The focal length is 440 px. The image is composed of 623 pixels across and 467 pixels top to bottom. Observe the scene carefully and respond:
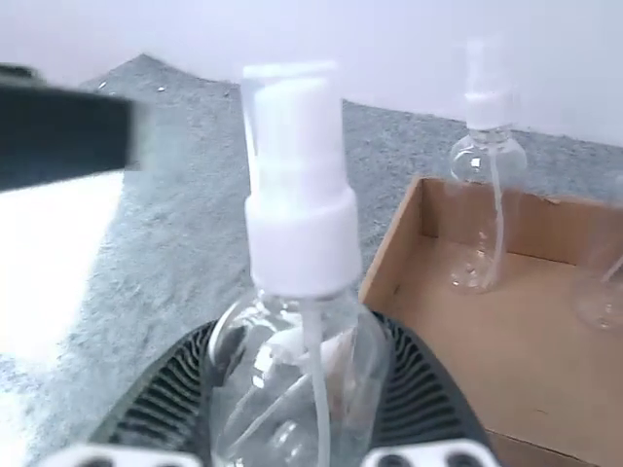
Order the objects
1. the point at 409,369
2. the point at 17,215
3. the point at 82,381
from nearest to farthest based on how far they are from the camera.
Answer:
1. the point at 409,369
2. the point at 82,381
3. the point at 17,215

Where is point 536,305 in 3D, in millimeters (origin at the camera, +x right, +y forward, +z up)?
(132, 268, -43)

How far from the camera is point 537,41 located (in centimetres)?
38.9

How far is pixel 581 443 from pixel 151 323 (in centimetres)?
24.9

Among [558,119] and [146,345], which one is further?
[558,119]

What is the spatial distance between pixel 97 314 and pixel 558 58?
42.6 cm

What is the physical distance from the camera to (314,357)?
0.100m

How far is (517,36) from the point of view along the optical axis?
396mm

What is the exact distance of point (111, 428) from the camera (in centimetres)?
8.0

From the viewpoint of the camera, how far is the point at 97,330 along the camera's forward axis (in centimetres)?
28.5

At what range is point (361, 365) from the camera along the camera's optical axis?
0.343ft

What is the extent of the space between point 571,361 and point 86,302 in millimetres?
306

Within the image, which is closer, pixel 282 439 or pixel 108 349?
pixel 282 439

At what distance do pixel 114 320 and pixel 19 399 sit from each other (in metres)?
0.066

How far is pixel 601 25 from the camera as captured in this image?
1.166 feet

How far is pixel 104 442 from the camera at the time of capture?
0.077m

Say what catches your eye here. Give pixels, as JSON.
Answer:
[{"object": "cardboard box", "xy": [545, 341]}]

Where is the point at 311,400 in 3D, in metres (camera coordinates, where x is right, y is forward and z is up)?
(-0.002, 0.102, -0.038)
